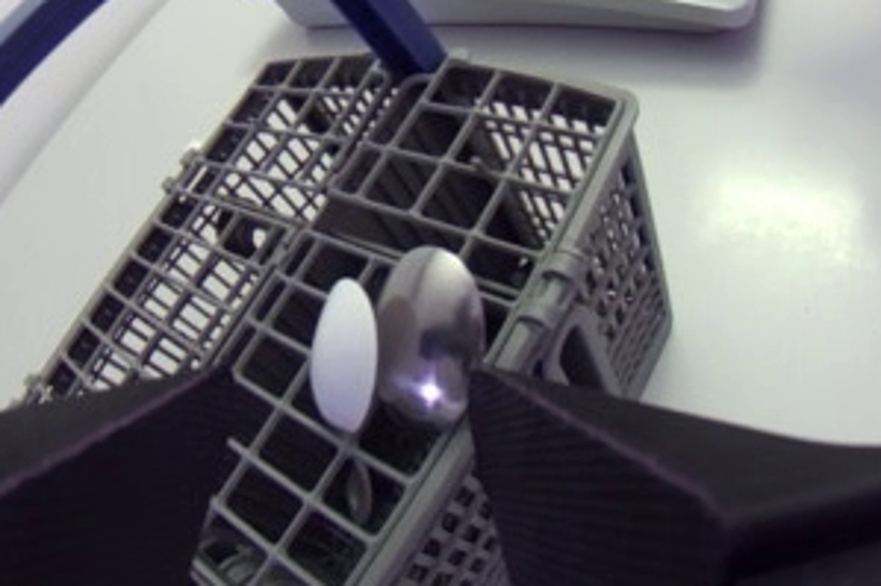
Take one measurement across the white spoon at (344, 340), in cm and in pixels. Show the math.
Real size ≈ 3.0 cm
Edge pixels: (337, 428), (349, 281)
Size in the image = √((349 − 337)² + (428 − 281)²) = 147 px
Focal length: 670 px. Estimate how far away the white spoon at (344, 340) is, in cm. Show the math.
Depth = focal length × real size ÷ size in the image = 670 × 3.0 ÷ 147 = 13.7 cm
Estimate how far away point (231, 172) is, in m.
0.22
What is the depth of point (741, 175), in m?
0.25
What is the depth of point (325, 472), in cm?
13.4
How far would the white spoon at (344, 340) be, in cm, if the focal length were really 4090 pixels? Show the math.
Depth = focal length × real size ÷ size in the image = 4090 × 3.0 ÷ 147 = 83.5 cm
